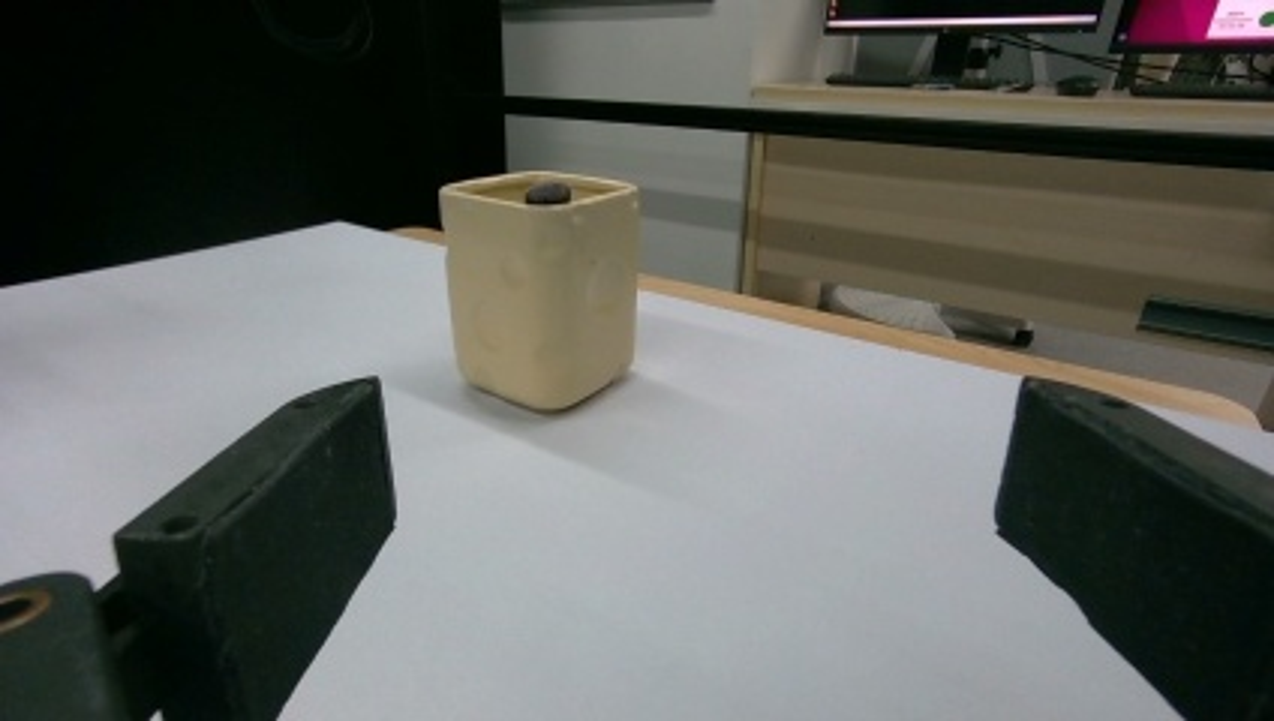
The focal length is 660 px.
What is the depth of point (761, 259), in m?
1.609
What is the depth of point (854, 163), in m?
1.384
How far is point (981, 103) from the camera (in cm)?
118.9
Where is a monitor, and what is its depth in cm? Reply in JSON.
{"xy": [1188, 34], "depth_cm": 129.2}
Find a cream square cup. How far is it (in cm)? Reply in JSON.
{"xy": [542, 259], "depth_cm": 29.8}
